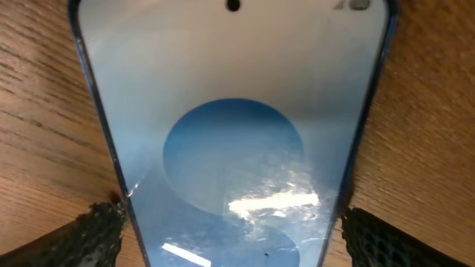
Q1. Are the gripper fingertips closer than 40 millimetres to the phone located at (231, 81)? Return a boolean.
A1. False

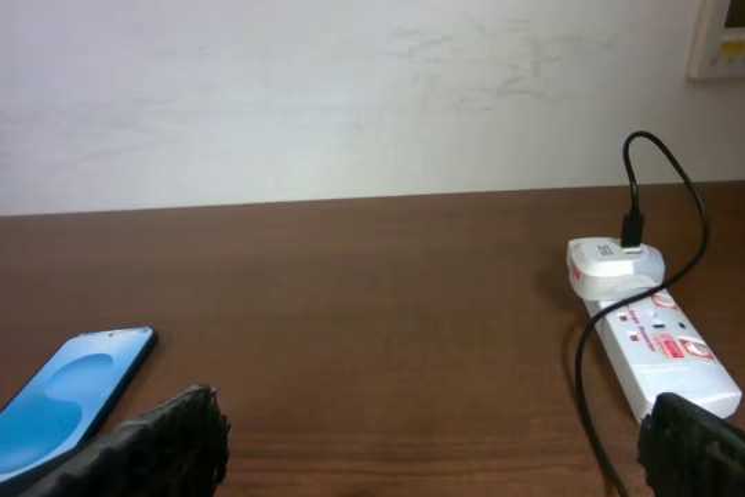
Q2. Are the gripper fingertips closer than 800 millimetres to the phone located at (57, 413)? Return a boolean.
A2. True

